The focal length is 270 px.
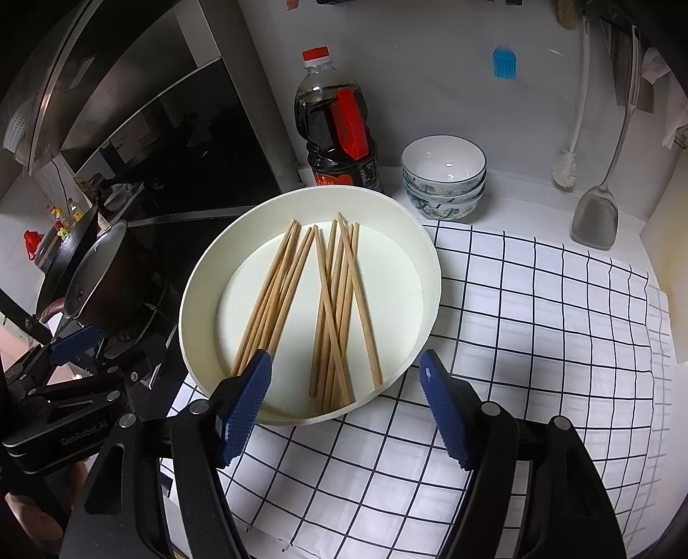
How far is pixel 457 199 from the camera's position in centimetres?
29.6

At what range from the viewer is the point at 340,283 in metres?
0.306

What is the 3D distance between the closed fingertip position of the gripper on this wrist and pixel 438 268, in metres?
0.140

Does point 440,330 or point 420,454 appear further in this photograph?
point 440,330

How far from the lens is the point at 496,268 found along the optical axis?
295 mm

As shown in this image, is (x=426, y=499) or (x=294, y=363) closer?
(x=426, y=499)

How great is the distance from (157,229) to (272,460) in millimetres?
638

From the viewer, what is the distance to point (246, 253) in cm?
36.0

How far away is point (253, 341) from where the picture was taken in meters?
0.286

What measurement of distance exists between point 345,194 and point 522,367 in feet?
0.978

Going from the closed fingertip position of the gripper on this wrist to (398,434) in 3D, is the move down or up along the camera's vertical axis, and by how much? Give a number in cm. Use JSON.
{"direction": "down", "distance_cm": 10.2}

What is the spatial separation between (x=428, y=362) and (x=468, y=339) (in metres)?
0.190

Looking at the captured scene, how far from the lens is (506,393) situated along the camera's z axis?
22.5cm

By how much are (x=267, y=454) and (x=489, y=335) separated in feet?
0.906

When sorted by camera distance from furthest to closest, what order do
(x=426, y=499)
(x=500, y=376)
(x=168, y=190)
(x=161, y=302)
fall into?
(x=168, y=190) > (x=161, y=302) > (x=500, y=376) > (x=426, y=499)

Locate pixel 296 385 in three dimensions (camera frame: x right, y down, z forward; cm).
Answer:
(-5.0, 9.3, 25.5)

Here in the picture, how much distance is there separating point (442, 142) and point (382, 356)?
0.301 meters

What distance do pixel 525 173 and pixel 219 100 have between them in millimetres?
483

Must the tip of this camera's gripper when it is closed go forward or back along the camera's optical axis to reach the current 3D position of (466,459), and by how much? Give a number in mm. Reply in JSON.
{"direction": "back", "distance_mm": 70}

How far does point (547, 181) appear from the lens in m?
0.313

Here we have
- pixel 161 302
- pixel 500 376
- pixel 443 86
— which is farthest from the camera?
pixel 161 302

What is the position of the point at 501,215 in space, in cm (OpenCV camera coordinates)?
(24.5, -12.3, 35.2)

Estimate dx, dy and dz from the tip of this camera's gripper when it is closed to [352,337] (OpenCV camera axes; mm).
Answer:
(6, 9, 142)

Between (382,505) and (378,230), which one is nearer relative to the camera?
(382,505)

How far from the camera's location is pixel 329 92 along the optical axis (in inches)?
9.62

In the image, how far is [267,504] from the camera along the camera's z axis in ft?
0.666

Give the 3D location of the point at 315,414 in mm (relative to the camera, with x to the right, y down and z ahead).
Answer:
(-29, 116, 234)
